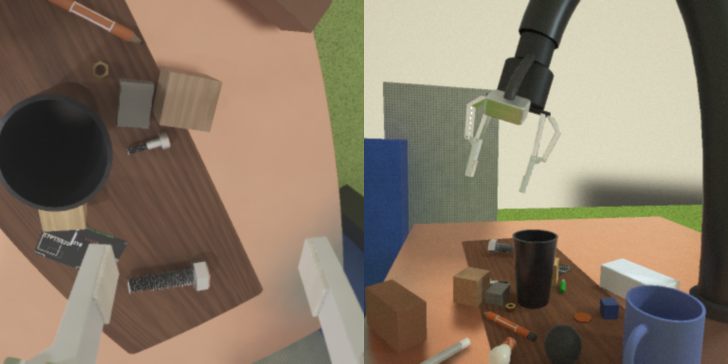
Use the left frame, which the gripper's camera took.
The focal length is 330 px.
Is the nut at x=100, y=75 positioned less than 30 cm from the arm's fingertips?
Yes.
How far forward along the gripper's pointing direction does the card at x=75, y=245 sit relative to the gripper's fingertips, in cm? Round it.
14 cm.
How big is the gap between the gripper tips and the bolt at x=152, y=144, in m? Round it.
0.17 m.
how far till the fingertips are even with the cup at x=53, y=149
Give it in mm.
119 mm.
